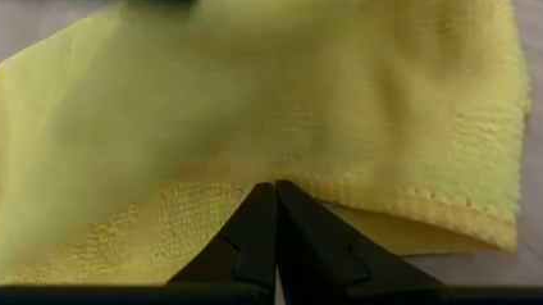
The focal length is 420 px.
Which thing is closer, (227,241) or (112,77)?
(227,241)

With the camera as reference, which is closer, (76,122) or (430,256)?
(430,256)

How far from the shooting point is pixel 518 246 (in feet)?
0.270

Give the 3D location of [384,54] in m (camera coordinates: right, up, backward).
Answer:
(0.027, 0.024, -0.103)

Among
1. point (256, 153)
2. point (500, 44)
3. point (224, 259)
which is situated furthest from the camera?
point (256, 153)

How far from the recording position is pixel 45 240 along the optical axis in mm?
124

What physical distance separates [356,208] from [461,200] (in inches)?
0.87

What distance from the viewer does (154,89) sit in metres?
0.110

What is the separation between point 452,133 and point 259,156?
47 mm

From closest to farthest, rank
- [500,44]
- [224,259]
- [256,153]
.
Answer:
[224,259]
[500,44]
[256,153]

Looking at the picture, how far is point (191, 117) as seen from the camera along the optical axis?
0.113 m

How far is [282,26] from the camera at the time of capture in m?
0.104

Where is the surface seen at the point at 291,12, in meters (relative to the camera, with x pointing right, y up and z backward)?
(0.005, 0.035, -0.102)

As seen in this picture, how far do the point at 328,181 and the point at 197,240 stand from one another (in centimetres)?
4.0

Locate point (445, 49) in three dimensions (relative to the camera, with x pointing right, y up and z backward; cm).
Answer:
(3.9, 2.3, -9.5)

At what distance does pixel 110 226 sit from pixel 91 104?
0.124ft

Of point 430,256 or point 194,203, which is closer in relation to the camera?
point 430,256

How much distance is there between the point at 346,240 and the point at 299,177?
3.4 cm

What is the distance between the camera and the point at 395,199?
3.60 inches

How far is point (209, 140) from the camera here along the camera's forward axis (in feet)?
0.381

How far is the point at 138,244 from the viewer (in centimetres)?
11.9

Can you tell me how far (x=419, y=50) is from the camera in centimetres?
9.9
